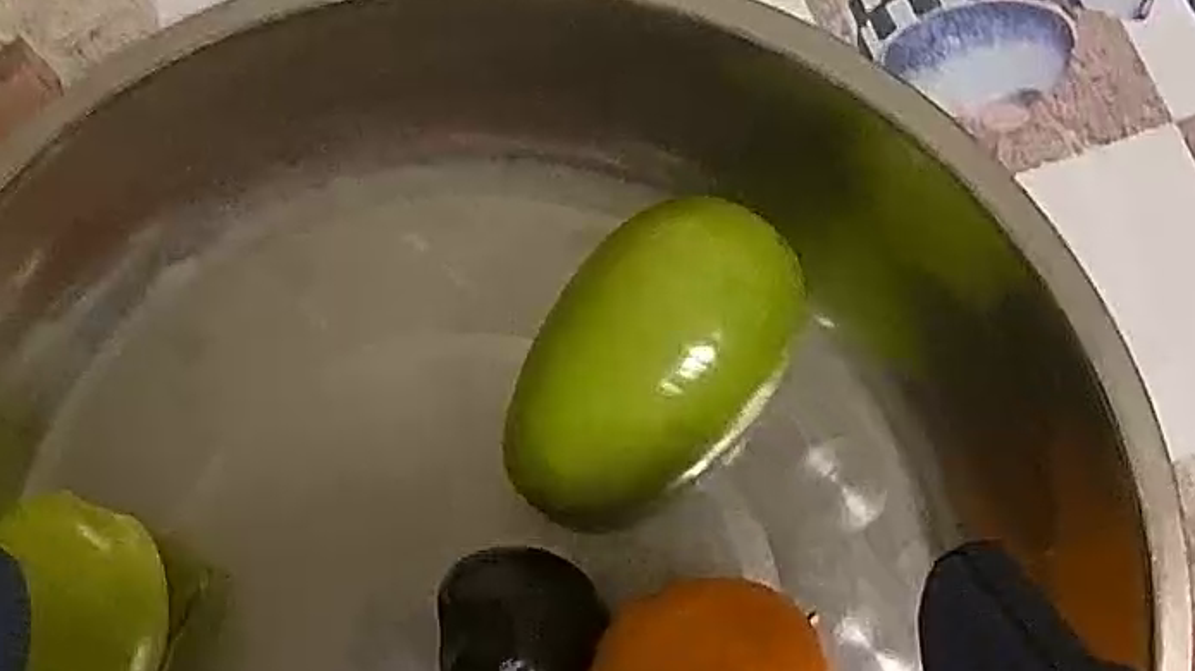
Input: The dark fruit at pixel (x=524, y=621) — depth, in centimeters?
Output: 15.0
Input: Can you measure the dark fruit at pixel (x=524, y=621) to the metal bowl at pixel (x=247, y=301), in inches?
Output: 3.3
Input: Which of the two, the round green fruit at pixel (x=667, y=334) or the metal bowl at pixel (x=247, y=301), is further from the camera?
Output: metal bowl
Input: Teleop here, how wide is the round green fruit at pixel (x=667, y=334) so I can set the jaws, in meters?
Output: 0.035
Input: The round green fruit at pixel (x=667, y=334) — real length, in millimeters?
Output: 56
